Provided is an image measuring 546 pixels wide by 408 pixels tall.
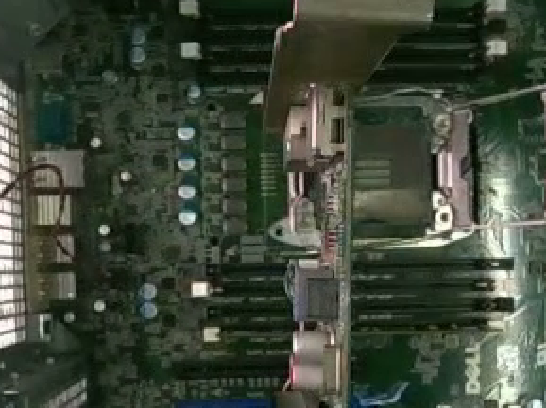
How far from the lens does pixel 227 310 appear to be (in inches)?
14.32

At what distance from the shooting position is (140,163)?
374 mm

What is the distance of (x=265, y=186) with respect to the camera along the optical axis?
1.227 feet

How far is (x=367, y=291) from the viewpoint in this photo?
0.37 metres

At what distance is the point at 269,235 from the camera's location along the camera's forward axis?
0.37 meters

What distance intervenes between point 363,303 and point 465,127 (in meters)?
0.10

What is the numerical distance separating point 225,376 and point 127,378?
0.05 metres

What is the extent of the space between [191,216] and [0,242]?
0.09 metres

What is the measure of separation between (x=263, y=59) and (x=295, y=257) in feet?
0.33

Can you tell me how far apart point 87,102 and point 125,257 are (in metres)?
0.08

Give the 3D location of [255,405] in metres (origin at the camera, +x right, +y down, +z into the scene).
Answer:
(-0.008, 0.100, 0.361)

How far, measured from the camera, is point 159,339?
36.7 centimetres

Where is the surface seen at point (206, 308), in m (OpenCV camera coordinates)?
(-0.031, 0.050, 0.350)

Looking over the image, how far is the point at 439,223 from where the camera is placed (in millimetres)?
370

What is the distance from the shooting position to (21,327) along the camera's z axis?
32.2 centimetres

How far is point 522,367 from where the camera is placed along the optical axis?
37.0 cm

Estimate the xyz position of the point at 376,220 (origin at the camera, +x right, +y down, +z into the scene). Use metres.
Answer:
(0.052, 0.009, 0.373)
